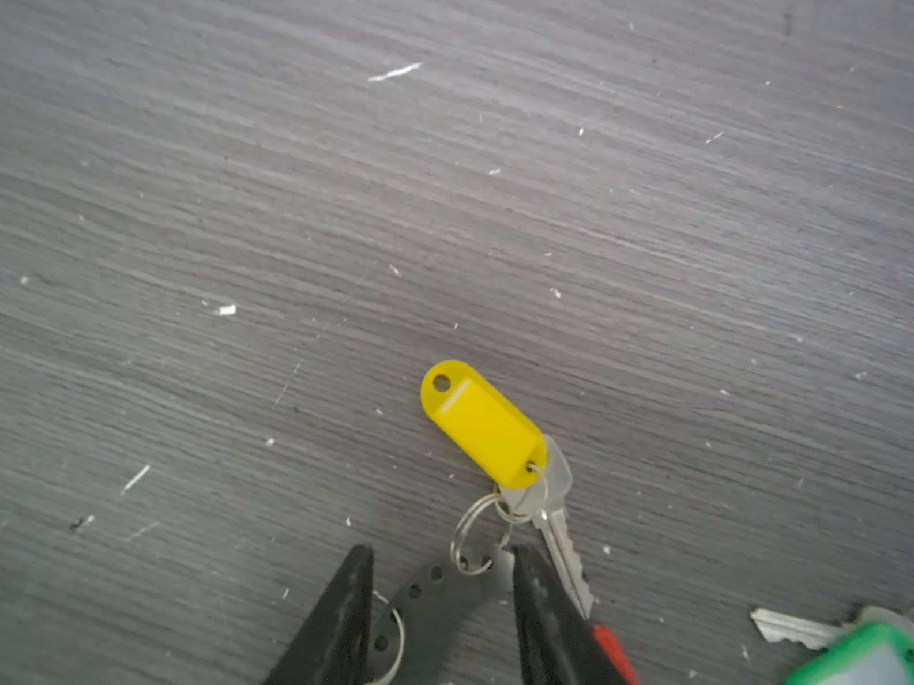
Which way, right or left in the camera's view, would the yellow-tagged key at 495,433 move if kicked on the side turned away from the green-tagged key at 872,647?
right

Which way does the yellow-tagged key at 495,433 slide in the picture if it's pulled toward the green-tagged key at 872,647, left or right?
right

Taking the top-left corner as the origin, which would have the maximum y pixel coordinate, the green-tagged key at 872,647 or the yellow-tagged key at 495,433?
the green-tagged key

